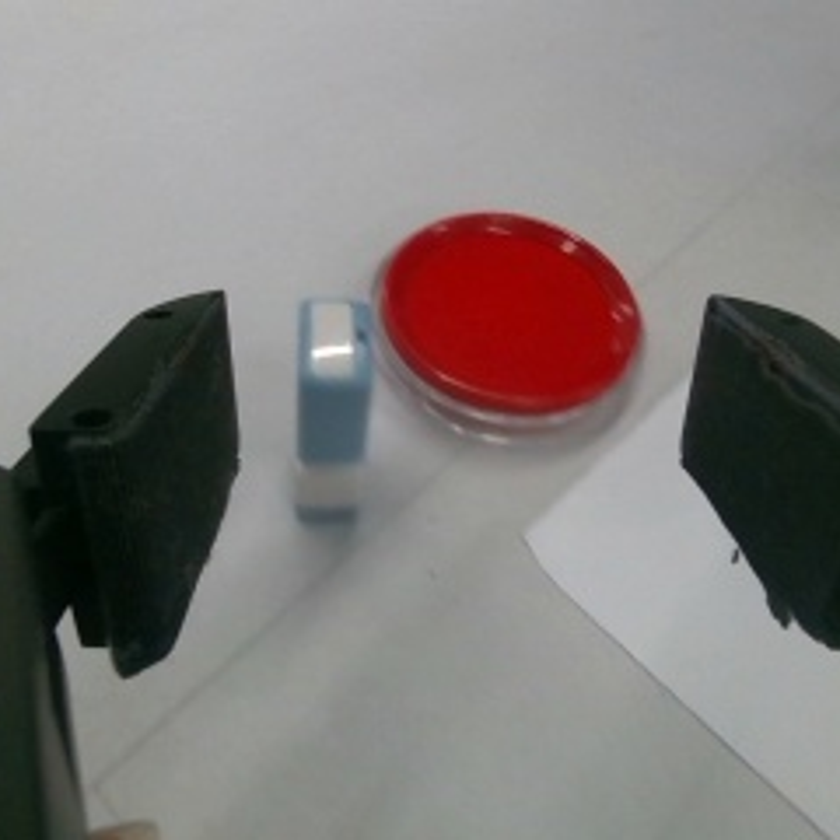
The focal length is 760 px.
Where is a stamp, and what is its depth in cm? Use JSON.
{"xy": [337, 404], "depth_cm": 14.9}
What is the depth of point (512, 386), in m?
0.201
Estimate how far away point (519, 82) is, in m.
0.315
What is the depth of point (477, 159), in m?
0.281
